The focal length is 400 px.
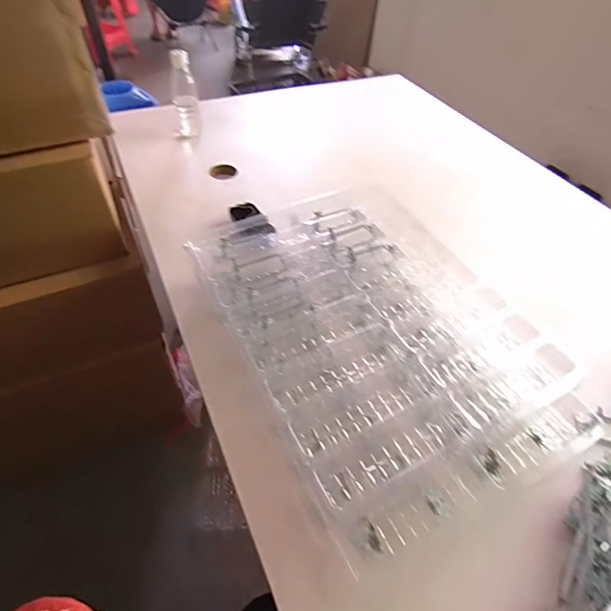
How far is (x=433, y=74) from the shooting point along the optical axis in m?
2.304

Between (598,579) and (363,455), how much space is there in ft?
0.813

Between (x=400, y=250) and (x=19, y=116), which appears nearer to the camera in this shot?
(x=400, y=250)

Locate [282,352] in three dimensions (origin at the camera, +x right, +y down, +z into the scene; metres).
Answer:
(-0.028, 0.057, 0.478)

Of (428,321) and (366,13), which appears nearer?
(428,321)

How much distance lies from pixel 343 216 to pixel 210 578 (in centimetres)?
104.2

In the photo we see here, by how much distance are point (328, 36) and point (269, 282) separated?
7.746ft

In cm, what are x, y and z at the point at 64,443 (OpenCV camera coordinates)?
(-73.7, 42.2, 121.4)

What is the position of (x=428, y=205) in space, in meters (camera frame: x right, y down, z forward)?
(0.291, -0.237, 0.940)

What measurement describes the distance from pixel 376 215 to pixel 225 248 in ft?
0.848

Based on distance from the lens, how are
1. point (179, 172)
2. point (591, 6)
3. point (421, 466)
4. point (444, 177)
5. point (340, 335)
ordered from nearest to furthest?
point (421, 466)
point (340, 335)
point (179, 172)
point (444, 177)
point (591, 6)

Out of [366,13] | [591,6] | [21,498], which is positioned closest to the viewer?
[21,498]

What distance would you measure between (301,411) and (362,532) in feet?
0.425

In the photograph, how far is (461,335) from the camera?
0.514 metres

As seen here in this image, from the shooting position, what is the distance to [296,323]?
507 millimetres

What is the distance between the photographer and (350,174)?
0.953 meters

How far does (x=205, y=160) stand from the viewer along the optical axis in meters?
0.870

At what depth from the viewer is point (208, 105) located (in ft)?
3.290

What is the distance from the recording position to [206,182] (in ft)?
2.694

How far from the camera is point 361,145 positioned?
41.60 inches

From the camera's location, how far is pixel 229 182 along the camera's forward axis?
83.2 cm

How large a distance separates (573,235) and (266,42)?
7.096 ft

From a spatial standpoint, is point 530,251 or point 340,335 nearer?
point 340,335
